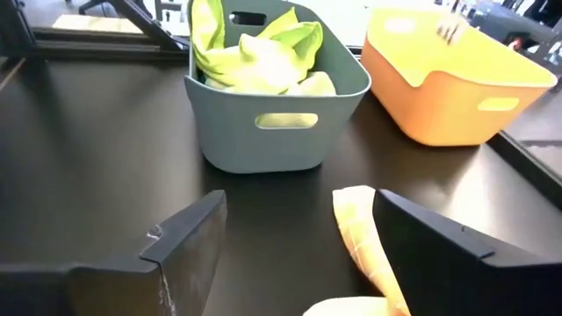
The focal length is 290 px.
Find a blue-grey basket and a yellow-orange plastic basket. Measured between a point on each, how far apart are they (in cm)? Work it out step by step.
Blue-grey basket: at (244, 148), depth ≈ 29.2 cm
Yellow-orange plastic basket: at (453, 90), depth ≈ 35.4 cm
Difference across the image ≈ 26.3 cm
Depth difference = 35.4 - 29.2 = 6.2 cm
Total distance = √(difference across the image² + depth difference²) = √(26.3² + 6.2²) = 27.0 cm
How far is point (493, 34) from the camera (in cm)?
259.7
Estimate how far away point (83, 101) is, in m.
0.389
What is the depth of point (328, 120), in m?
0.286
